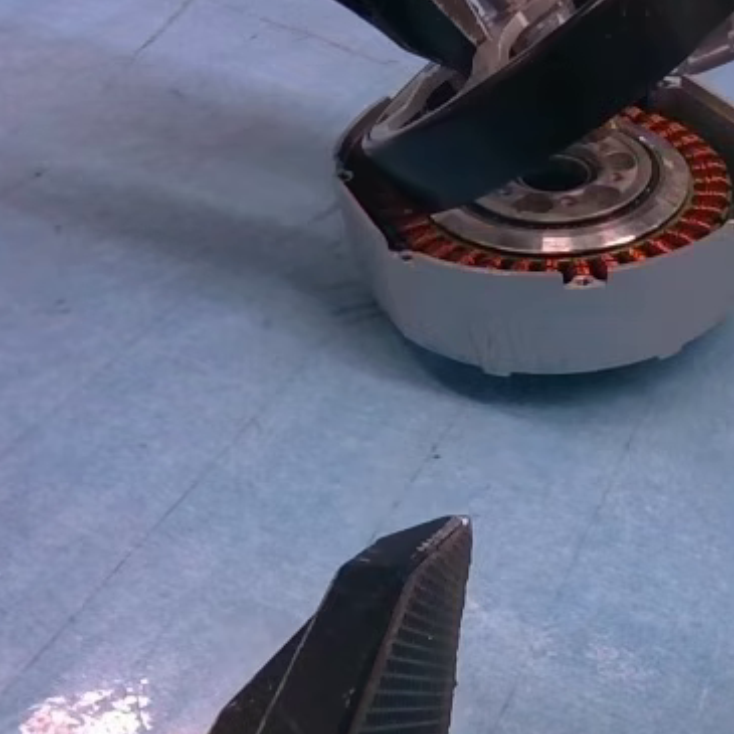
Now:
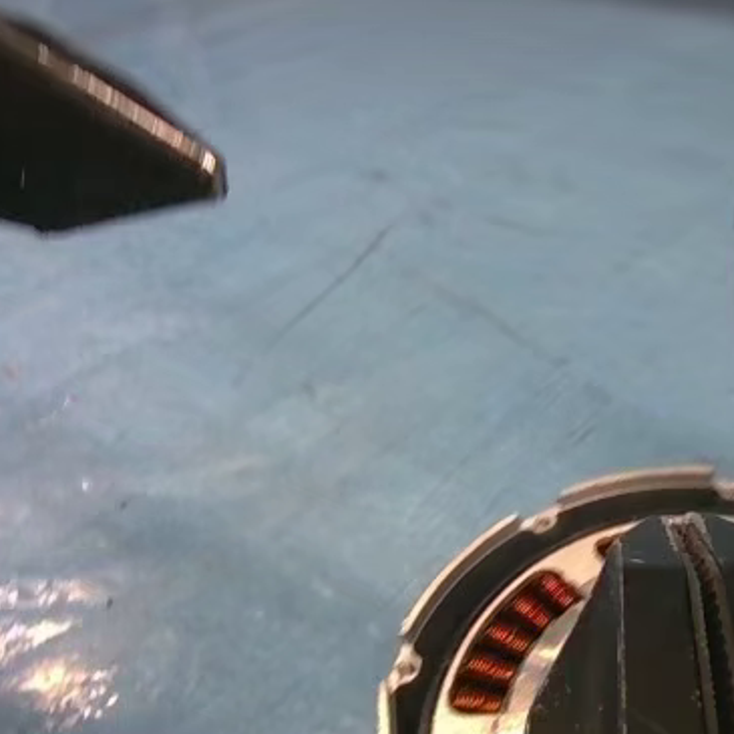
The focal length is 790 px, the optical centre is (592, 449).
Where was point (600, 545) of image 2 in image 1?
hidden
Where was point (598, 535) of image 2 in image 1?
hidden
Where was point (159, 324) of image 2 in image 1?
[5, 57]
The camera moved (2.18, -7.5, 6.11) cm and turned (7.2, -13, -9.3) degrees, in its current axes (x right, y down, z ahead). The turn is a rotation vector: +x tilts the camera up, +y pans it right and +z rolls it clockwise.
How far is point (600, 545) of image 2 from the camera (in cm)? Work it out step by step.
Same point in image 1: hidden, so can't triangulate
Estimated depth ≈ 13.5 cm
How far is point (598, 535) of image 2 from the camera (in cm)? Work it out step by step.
Same point in image 1: hidden, so can't triangulate
Estimated depth ≈ 13.7 cm
